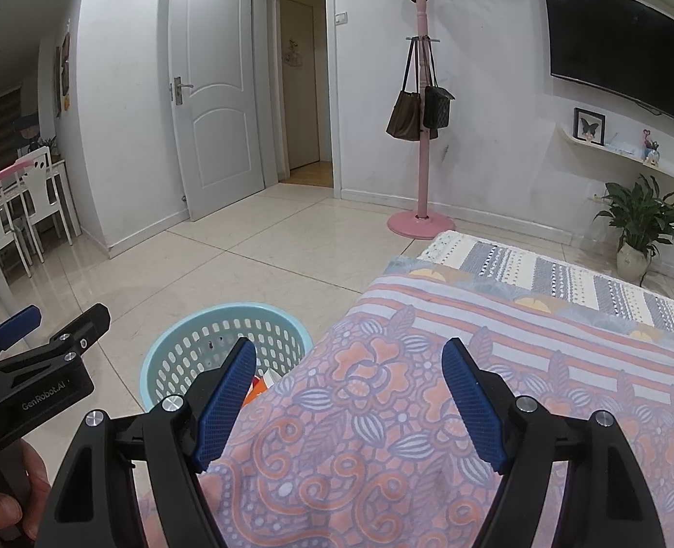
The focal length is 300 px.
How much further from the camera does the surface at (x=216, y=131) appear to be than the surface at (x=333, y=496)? approximately 1.67 m
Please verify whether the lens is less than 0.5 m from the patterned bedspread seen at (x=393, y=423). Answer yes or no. yes
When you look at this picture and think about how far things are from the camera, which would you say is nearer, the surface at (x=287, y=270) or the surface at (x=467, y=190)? the surface at (x=287, y=270)
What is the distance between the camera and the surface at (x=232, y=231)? approximately 1.67 m
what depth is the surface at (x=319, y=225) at approximately 1.65 m
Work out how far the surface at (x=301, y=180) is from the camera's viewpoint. approximately 2.57 m
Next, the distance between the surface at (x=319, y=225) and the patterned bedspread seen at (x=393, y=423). approximately 1.48 m
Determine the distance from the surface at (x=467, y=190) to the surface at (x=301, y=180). approximately 1.51 m
